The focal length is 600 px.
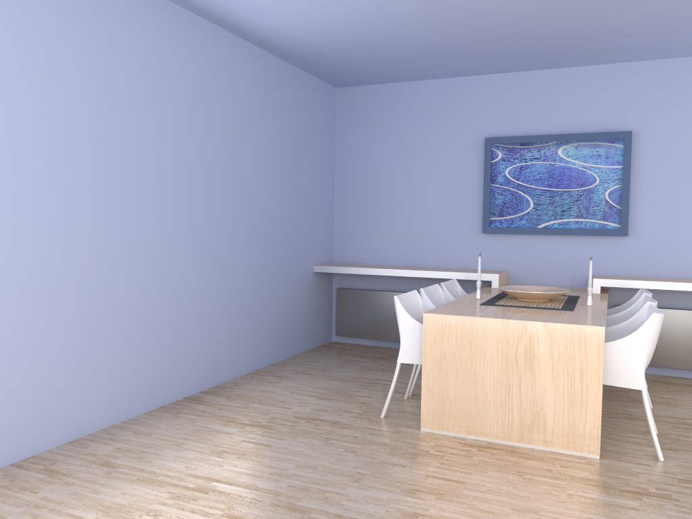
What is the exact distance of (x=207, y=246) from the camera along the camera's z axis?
14.5ft

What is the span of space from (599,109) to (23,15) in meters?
4.49

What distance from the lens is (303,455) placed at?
321cm

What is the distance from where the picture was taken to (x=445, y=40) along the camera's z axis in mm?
4672

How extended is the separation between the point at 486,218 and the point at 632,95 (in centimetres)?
162

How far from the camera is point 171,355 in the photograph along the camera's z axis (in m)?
4.10

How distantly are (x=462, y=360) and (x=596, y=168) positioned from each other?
2.70 meters

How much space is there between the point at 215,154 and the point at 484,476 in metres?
2.90

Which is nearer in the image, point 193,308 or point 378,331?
point 193,308

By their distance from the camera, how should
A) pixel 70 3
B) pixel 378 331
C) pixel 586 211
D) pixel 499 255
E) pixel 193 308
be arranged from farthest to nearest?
pixel 378 331
pixel 499 255
pixel 586 211
pixel 193 308
pixel 70 3

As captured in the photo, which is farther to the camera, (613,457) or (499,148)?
(499,148)

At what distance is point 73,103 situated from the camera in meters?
3.29

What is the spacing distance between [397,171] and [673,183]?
2.48 m

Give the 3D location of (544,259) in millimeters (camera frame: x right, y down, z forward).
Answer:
(1832, 3, 5537)

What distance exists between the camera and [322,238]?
6147 mm

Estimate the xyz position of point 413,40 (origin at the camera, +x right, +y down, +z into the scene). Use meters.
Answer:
(0.53, -1.71, 4.68)

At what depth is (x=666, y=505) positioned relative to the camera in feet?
8.84

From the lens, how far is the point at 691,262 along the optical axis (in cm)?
505

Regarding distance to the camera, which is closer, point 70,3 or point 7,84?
point 7,84

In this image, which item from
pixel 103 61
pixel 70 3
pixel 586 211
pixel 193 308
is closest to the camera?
pixel 70 3

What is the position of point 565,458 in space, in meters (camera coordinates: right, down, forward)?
(1.18, 1.07, 3.23)

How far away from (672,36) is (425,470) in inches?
146

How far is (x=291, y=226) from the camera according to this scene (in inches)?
219
